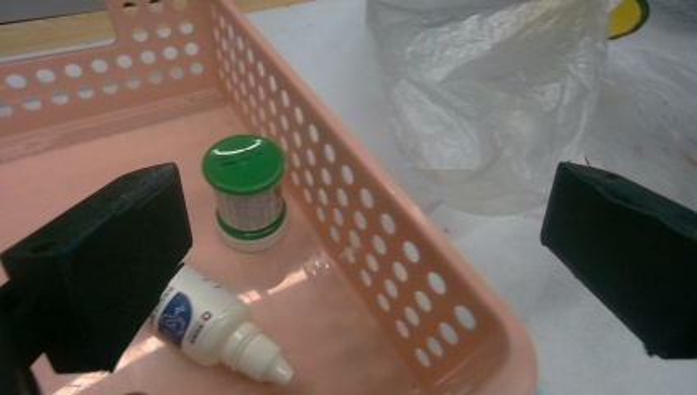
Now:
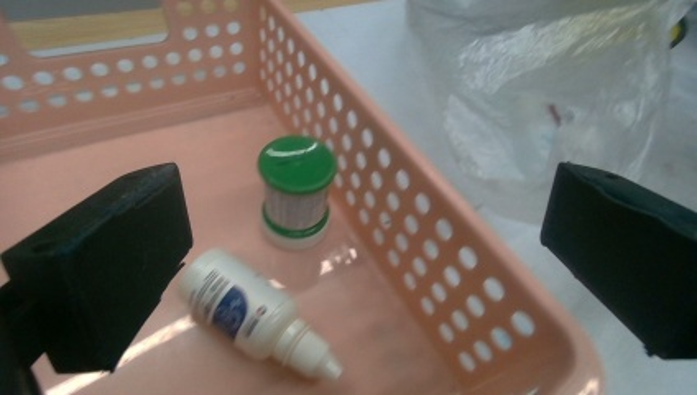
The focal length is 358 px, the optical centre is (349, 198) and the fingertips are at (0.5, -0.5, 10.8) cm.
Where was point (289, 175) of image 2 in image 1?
[234, 175]
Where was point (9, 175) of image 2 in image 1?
out of view
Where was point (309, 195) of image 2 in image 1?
[256, 194]
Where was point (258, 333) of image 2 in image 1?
[204, 339]
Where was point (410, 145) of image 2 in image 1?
[351, 139]
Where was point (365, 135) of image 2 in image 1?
[312, 131]
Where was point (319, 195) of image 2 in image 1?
[268, 194]
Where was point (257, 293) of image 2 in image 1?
[202, 299]
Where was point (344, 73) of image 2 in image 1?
[289, 69]
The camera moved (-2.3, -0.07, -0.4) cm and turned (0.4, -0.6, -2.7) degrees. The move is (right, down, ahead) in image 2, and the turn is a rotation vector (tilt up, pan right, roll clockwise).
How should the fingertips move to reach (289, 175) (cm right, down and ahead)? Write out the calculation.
Same point in image 1: (234, 175)
Lens distortion: small
Corrected for the turn = (234, 175) rotated by (-0.4, 0.6, 2.7) degrees = (239, 172)
Disparity in x = 239 - 289 = -50 px
Pixels from centre = 239 - 349 = -110 px
Depth = (focal length · move right - pixels from centre · move ahead) / disparity = (358 · (-2.3) - (-110) · (-0.4)) / (-50) = (-823.4 - 44) / (-50) = -867.4 / (-50) = 17.3 cm
Right of the camera = (x - centre x) · depth / focal length = (289 - 349) · 17.3 / 358 = -2.9 cm
Down from the camera = (y - centre y) · depth / focal length = (175 - 198) · 17.3 / 358 = -1.1 cm
From the fingertips = (right, down, depth) - fingertips = (-2.9, -1.1, 17.3) - (0.5, -0.5, 10.8) = (-3.4, -0.6, 6.5) cm
Between the fingers? no
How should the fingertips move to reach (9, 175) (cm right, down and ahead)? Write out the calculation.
Same point in image 1: out of view, so can't triangulate
Depth ≈ 21.4 cm
Right of the camera ≈ -20.5 cm
Down from the camera ≈ -1.4 cm
From the fingertips = (right, down, depth) - fingertips = (-20.5, -1.4, 21.4) - (0.5, -0.5, 10.8) = (-21.0, -0.9, 10.6) cm
Between the fingers? no
